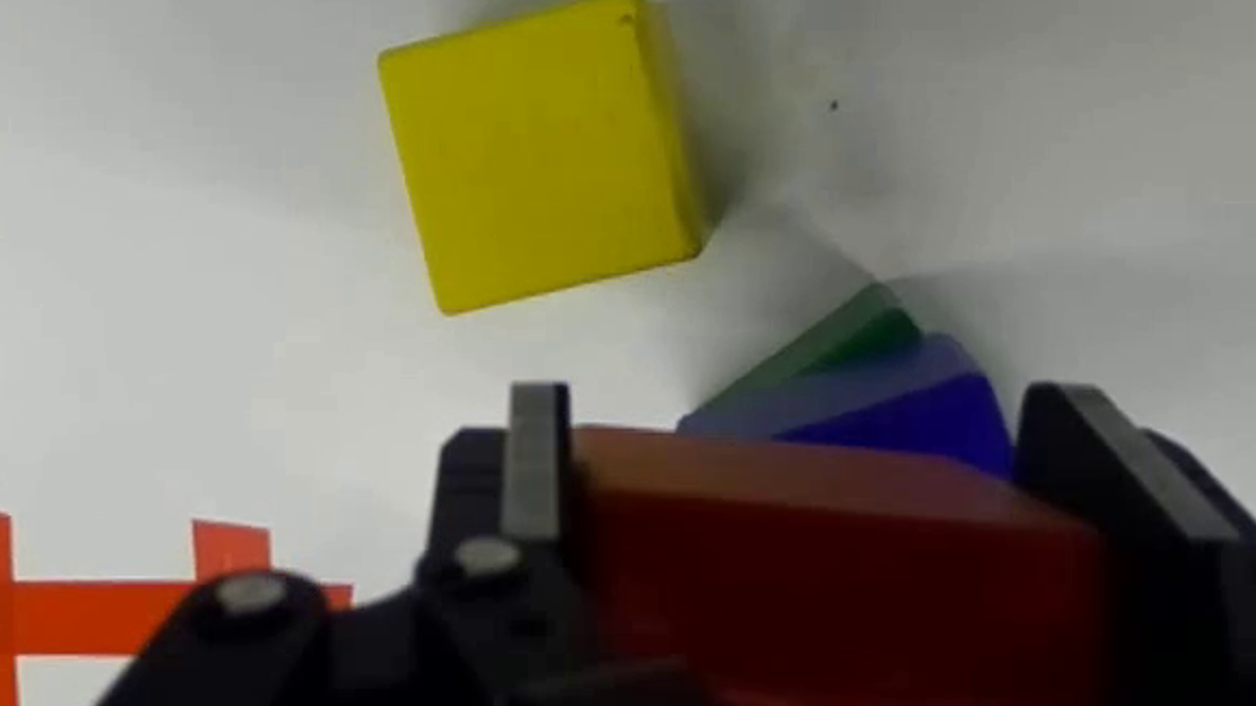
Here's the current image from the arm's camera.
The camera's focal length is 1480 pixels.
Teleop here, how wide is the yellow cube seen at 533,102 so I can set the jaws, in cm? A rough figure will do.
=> 5 cm.
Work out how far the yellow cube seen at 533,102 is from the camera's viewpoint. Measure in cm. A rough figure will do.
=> 26 cm.
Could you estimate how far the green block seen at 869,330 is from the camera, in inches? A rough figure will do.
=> 10 in.
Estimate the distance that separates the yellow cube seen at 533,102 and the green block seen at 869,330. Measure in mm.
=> 71 mm.
